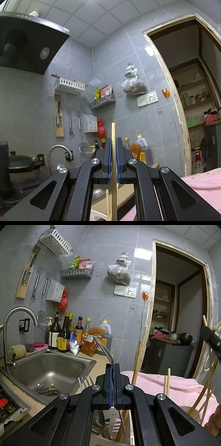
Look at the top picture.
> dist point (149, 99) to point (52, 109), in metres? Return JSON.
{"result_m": 0.761}
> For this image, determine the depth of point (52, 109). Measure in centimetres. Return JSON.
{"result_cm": 72.3}
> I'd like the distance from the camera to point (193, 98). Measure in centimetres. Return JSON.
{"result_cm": 149.6}
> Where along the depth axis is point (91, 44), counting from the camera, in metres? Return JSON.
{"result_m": 1.323}
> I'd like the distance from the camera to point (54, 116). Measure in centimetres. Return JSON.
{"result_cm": 72.5}
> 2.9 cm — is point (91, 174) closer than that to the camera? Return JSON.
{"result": false}
